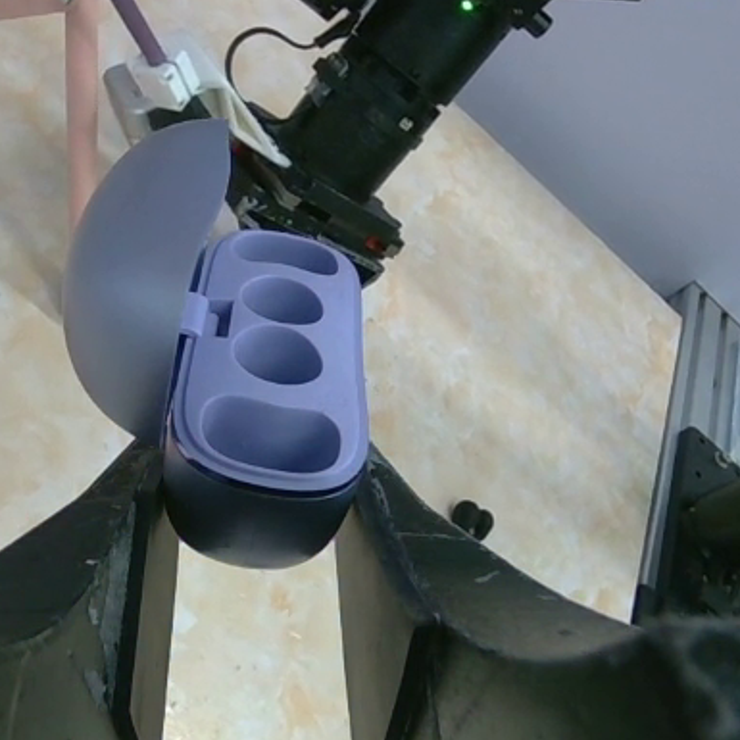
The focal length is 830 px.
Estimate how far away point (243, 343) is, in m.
0.122
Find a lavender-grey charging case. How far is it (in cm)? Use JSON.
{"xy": [214, 343], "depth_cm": 11.9}
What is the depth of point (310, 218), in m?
0.391
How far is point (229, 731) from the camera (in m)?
0.356
